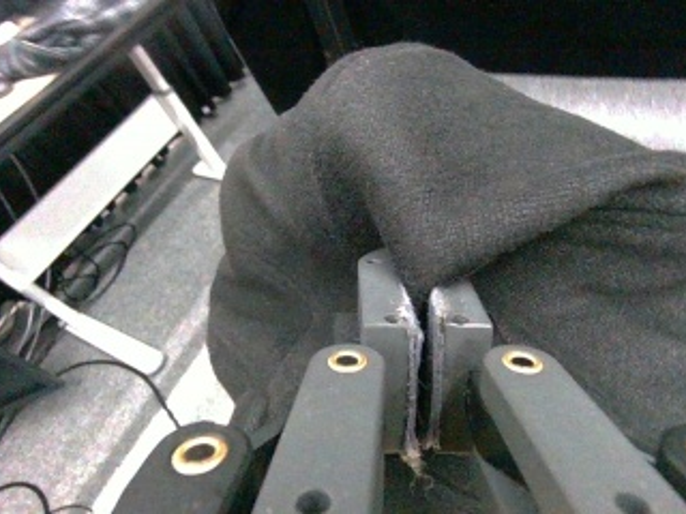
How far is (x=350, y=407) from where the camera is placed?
0.208ft

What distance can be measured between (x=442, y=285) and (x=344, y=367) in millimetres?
30

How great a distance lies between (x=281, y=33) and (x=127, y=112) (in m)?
0.790

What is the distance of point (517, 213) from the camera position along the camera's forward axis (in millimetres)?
88

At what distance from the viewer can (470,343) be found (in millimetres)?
80

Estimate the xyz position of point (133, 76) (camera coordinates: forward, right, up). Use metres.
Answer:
(1.689, -0.744, 0.647)

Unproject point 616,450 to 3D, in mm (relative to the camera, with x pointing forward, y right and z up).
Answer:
(54, 33, -23)

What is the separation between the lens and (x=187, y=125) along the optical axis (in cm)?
166.4

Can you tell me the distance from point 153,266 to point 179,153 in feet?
2.056

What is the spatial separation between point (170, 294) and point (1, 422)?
24.03 inches

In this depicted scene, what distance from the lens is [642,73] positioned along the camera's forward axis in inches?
49.45

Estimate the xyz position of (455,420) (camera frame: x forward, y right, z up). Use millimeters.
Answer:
(83, 20, -30)

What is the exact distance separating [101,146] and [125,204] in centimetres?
47.7

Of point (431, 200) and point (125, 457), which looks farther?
point (125, 457)

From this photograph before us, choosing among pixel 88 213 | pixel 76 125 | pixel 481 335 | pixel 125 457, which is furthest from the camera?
pixel 76 125

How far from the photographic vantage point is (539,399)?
64mm

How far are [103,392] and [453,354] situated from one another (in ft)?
5.024

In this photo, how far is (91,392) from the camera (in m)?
1.397

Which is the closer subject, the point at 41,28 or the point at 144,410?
the point at 41,28

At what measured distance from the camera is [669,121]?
1.232 meters

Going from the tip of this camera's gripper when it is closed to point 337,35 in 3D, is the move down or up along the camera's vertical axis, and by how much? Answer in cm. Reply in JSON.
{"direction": "up", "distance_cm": 63.2}

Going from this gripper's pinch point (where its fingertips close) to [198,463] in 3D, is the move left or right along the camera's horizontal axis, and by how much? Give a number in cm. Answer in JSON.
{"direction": "left", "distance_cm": 3.3}

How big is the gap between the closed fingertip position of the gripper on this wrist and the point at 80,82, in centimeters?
99.0

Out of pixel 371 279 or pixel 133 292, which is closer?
pixel 371 279

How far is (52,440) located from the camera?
134.0 centimetres

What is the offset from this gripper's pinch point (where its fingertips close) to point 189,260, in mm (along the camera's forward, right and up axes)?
(1491, -532, -3)

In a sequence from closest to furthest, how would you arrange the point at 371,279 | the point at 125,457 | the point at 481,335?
the point at 481,335, the point at 371,279, the point at 125,457
